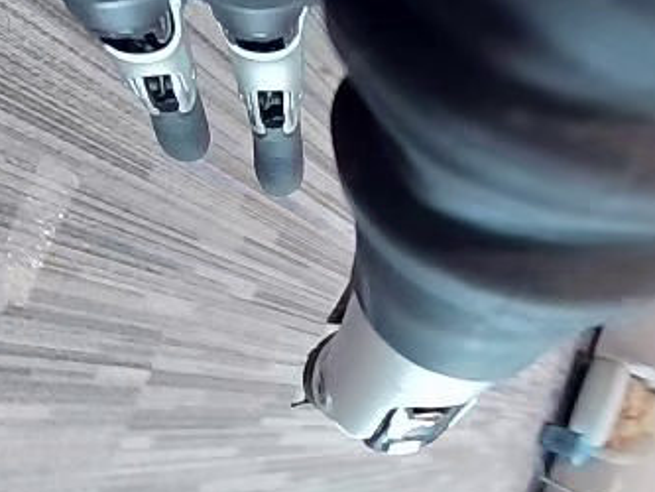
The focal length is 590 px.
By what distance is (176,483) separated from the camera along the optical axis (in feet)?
3.552

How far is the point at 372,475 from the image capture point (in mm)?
1841

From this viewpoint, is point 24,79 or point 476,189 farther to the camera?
point 24,79

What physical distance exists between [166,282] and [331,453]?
83.8 cm

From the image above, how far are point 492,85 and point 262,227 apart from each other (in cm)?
102.1

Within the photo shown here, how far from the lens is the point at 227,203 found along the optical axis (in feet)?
3.229

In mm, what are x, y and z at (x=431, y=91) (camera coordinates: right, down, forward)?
(11, -16, 63)

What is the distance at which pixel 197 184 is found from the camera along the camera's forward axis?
919 mm

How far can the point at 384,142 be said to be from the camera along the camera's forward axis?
77 millimetres

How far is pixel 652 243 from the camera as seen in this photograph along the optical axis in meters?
0.078

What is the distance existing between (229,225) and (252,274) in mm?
125

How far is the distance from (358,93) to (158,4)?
76 mm

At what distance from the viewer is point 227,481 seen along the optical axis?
121.2 cm

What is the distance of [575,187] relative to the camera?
64 mm

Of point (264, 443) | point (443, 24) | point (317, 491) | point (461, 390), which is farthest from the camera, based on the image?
point (317, 491)

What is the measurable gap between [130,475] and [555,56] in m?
1.064

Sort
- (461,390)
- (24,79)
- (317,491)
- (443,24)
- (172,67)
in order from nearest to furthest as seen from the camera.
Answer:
(443,24), (461,390), (172,67), (24,79), (317,491)

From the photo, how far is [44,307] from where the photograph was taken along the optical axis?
0.778m

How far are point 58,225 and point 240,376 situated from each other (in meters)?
0.506

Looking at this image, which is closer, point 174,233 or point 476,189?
point 476,189

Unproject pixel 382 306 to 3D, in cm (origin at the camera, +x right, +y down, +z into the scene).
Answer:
(1.0, 1.1, 10.8)

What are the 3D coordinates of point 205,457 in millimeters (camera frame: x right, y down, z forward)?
(-226, 399, 1133)
